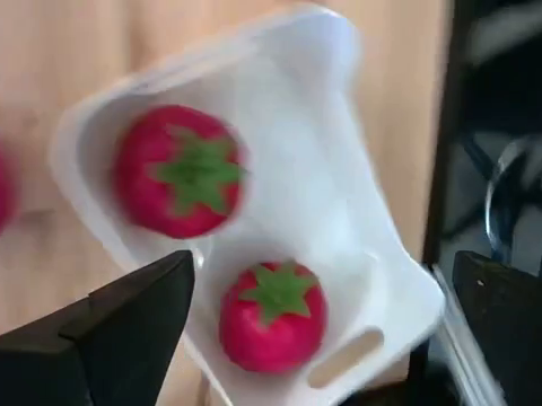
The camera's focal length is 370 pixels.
A curtain is raised over the photo from its bottom edge. Which of the green calyx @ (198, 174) or the round red toy fruit @ (273, 317) gets covered first?
The round red toy fruit

Does a band rising from the image's bottom edge touch the round red toy fruit @ (273, 317) before it touches the green calyx?
Yes

